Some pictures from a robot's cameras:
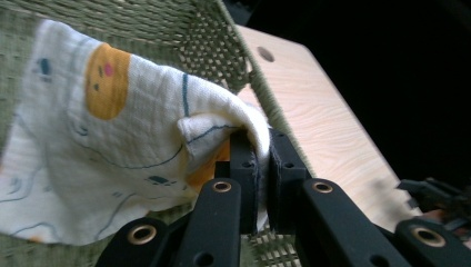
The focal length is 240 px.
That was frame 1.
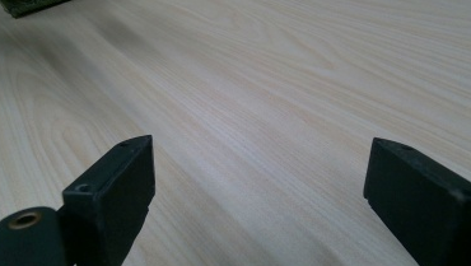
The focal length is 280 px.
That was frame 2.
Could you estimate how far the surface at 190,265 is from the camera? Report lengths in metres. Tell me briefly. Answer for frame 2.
The camera is 0.121 m from the surface at 190,265.

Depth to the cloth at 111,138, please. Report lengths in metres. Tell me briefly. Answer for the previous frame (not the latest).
Maybe 0.138 m.

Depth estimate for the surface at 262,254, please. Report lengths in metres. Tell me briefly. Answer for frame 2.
0.122 m or so.

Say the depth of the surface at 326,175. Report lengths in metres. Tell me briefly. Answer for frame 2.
Looks like 0.146 m.

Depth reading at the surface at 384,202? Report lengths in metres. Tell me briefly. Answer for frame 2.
Estimated at 0.087 m.

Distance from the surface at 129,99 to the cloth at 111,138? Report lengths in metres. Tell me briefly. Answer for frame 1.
0.039 m or so.

